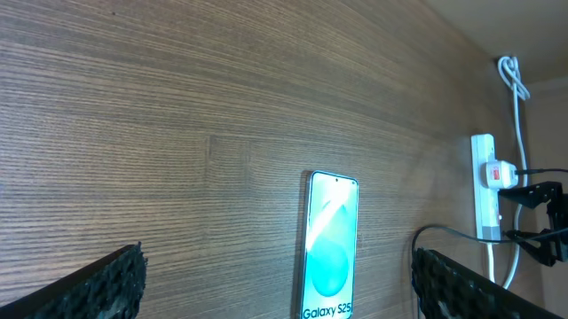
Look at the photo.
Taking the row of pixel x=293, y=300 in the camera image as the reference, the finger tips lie above it.
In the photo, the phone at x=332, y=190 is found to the right of the gripper.
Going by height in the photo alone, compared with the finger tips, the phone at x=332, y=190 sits higher.
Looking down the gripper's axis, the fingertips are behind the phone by 179 mm.
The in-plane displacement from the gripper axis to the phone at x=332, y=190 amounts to 49 mm to the right and 84 mm down.
